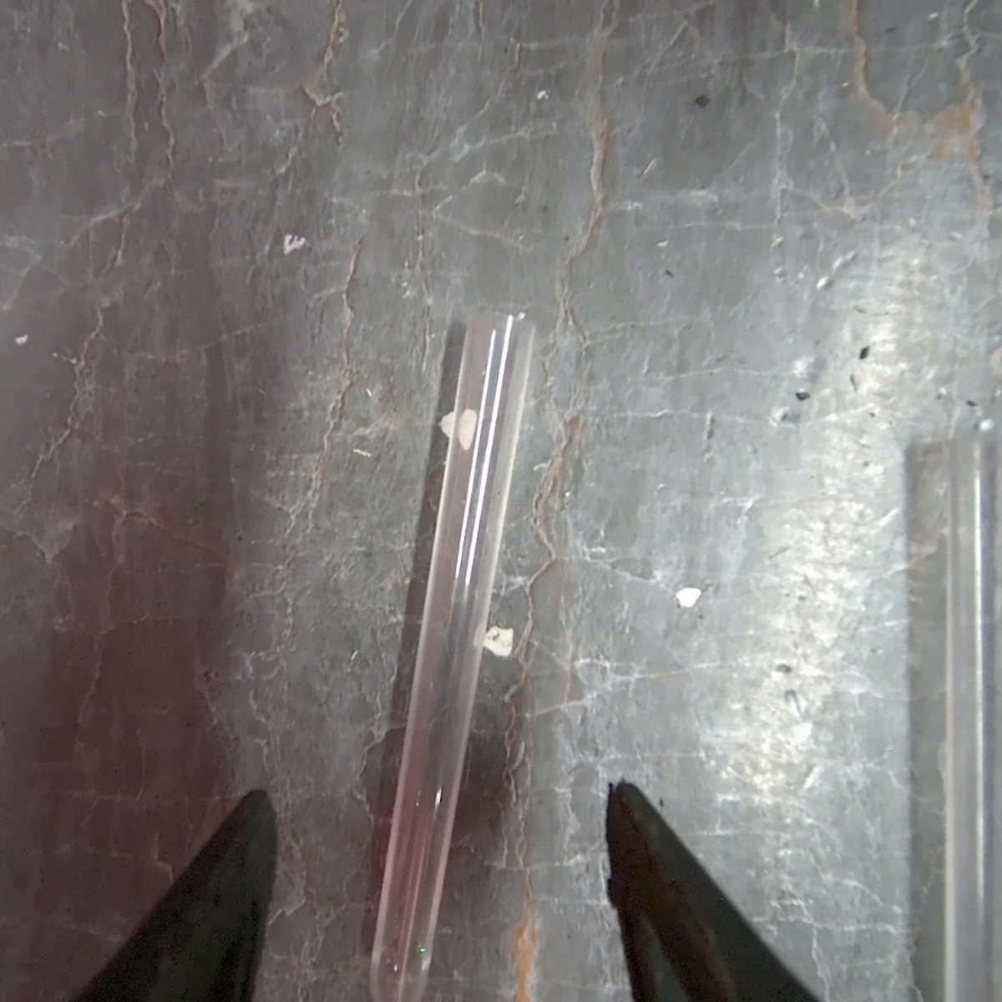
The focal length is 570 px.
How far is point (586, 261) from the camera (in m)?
0.129
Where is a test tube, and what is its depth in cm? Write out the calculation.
Location: (494, 366)
Opposite edges: (417, 652), (479, 663)
Span in pixels = √((479 - 417)² + (663 - 652)²) = 63 px
Actual span ≈ 1.5 cm
Depth = focal length · actual span / span in pixels = 570 · 1.5 / 63 = 13.6 cm
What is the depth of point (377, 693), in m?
0.139
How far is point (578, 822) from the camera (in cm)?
13.2
